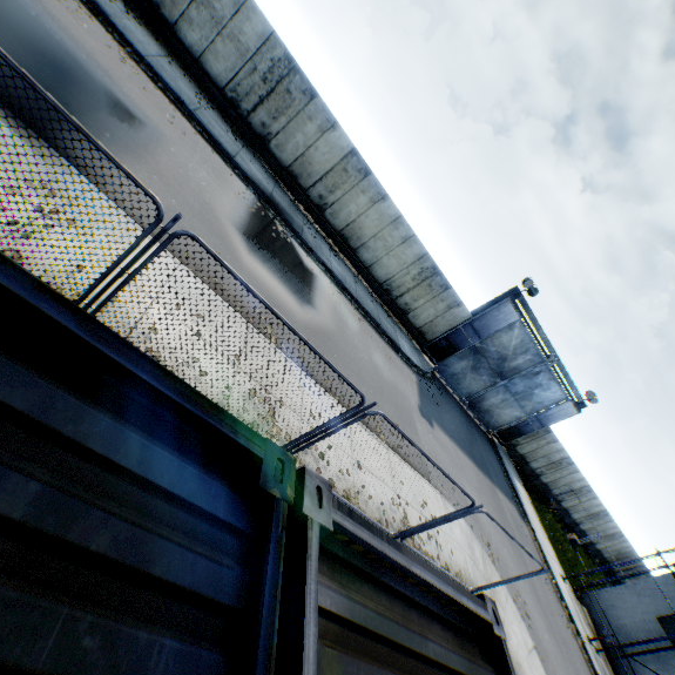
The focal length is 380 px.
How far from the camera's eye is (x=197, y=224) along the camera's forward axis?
9.15 m

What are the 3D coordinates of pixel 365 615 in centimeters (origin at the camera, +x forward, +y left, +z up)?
(210, -15, -154)

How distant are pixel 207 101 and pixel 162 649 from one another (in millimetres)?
17003

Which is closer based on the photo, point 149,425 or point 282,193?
point 149,425

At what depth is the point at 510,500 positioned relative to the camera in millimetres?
21453

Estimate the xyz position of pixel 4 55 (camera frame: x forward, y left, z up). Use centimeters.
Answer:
(313, 288, 243)

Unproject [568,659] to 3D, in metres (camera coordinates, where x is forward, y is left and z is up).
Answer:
(15.03, -8.99, -12.53)

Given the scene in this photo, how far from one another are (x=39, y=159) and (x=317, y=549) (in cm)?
717

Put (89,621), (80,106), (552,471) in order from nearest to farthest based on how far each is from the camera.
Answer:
(89,621), (80,106), (552,471)

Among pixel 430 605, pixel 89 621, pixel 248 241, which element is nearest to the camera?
pixel 89 621

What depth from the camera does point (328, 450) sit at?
27.1 ft

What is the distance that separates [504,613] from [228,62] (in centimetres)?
2096

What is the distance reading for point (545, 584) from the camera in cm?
1814

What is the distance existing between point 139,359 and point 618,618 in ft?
95.2

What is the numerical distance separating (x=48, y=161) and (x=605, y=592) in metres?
30.5

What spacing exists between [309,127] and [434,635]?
54.9 feet

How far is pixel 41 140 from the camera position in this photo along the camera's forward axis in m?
6.02

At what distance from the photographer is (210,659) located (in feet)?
4.34

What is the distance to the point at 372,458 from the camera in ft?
32.2

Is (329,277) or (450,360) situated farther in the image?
(450,360)

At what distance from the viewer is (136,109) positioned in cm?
967

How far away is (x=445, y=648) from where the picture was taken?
102 inches

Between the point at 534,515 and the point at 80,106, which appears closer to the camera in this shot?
the point at 80,106
